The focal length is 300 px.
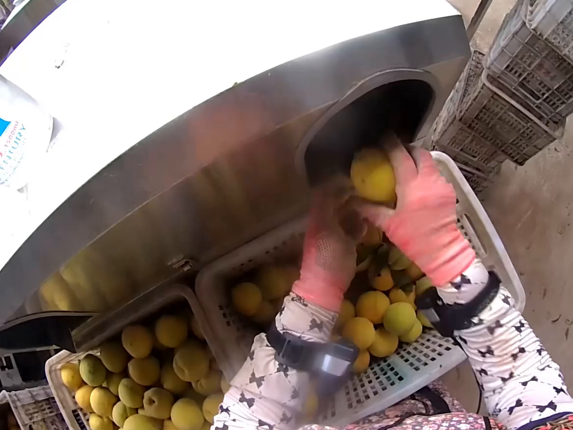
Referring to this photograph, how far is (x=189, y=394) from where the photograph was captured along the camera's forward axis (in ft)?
1.76

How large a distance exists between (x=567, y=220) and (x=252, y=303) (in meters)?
2.52

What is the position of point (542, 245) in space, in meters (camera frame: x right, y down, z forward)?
(1.882, 0.191, 1.640)

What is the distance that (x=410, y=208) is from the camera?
0.29m

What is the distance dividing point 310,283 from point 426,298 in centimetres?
15.3

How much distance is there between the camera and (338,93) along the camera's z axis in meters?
0.26

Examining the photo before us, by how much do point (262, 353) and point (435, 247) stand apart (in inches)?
8.90

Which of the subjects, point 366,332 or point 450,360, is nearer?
point 450,360

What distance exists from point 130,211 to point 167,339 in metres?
0.40

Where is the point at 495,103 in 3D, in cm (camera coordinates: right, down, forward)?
(75.3, -43.8, 87.2)

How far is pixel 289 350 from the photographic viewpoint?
1.026ft

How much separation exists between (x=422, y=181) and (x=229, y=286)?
18.44 inches

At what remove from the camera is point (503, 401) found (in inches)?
8.88

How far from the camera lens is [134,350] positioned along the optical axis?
52.5cm

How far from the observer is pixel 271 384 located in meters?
0.30

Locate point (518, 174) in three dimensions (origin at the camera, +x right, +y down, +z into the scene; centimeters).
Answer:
(169.3, -33.9, 175.0)

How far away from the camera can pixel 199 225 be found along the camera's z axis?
549mm

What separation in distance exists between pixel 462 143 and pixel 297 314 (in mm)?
1388

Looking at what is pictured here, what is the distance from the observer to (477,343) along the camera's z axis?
0.27 m
